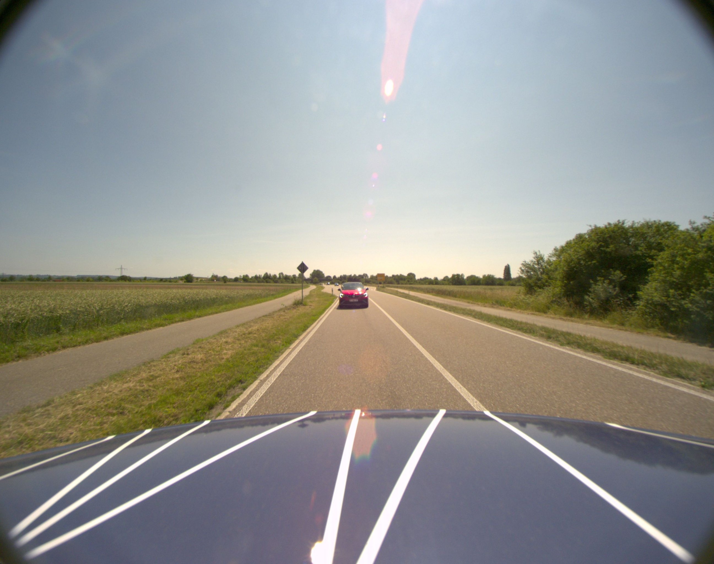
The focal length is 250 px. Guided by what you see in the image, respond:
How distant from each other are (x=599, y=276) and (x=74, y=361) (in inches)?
854

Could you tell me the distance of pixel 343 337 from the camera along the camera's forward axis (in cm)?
763

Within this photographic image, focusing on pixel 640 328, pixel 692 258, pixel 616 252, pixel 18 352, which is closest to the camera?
pixel 18 352

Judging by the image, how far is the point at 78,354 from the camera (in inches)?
258

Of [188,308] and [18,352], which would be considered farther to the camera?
[188,308]

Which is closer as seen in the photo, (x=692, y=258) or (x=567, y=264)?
(x=692, y=258)

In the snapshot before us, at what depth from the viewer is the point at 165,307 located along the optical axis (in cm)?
1243

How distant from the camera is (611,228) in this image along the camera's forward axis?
14694 millimetres

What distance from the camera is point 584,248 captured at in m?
14.6

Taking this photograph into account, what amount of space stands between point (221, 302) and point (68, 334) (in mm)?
9610

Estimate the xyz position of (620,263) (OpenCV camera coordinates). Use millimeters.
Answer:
(14186, -1147, 13587)

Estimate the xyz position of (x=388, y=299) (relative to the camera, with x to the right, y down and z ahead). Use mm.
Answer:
(2826, 1328, 23211)

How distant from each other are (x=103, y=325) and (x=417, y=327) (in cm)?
1138

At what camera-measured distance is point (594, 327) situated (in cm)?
1126

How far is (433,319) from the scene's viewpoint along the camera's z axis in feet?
34.8

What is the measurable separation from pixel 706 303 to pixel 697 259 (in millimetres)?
1558

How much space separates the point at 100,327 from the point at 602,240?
23.9 metres

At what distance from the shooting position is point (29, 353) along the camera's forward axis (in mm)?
5970

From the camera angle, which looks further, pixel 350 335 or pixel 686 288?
pixel 686 288

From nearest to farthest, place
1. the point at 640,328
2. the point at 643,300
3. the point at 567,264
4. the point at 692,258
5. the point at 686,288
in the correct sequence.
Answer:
the point at 692,258
the point at 686,288
the point at 640,328
the point at 643,300
the point at 567,264

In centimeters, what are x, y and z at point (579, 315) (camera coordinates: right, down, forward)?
(1159, 160, 1314)

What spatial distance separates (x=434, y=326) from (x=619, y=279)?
427 inches

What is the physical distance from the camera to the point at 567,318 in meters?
13.8
